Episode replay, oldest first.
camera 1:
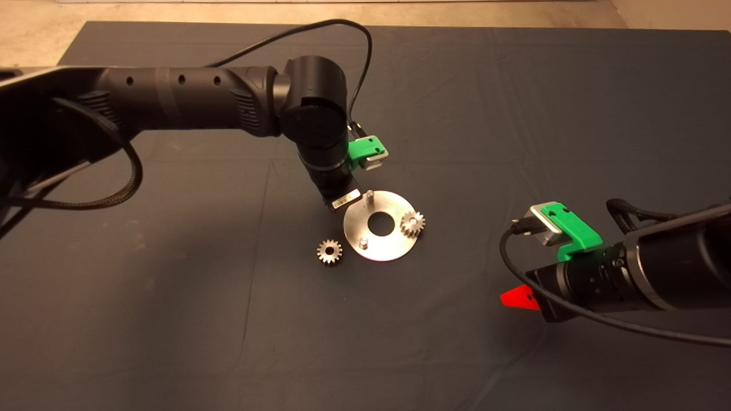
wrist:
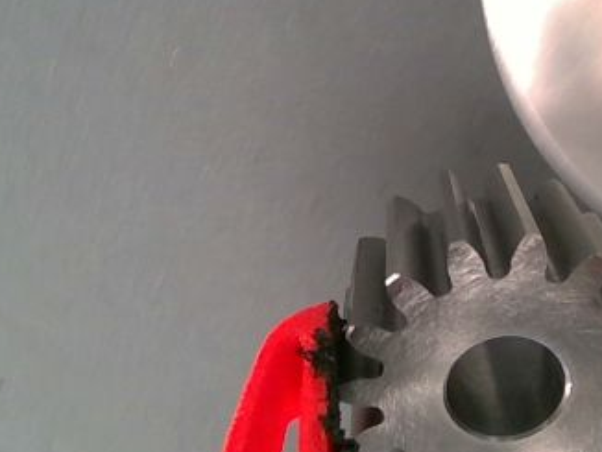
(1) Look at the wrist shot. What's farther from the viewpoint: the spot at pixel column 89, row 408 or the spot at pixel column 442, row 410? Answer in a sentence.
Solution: Checking the spot at pixel column 89, row 408 against the spot at pixel column 442, row 410, the farther from the camera turns out to be the spot at pixel column 89, row 408.
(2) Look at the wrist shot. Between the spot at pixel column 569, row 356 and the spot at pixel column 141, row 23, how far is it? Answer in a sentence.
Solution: The vector from the spot at pixel column 141, row 23 to the spot at pixel column 569, row 356 has a length of 0.113 metres.
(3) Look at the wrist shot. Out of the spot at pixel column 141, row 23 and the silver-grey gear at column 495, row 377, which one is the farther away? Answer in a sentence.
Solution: Of the pair the spot at pixel column 141, row 23 and the silver-grey gear at column 495, row 377, the one farther out is the spot at pixel column 141, row 23.
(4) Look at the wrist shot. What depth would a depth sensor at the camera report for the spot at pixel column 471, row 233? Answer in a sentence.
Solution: The spot at pixel column 471, row 233 is at a depth of 0.087 metres.
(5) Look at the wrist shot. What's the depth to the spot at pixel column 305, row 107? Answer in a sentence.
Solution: Seen from the camera, the spot at pixel column 305, row 107 lies at a depth of 0.153 metres.
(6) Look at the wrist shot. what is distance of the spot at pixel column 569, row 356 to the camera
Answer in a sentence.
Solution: The spot at pixel column 569, row 356 sits 0.084 metres from the camera.
